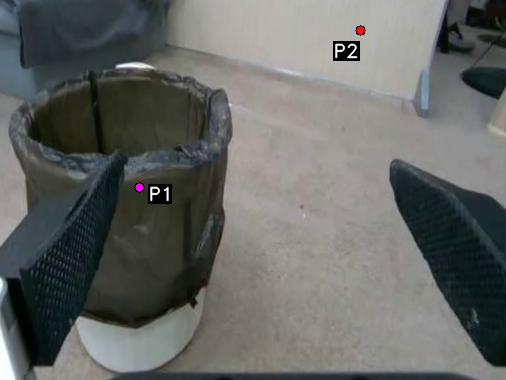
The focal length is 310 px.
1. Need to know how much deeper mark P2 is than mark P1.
I'd say 103.1 centimeters.
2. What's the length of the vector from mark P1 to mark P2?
Best guess: 127.5 centimeters.
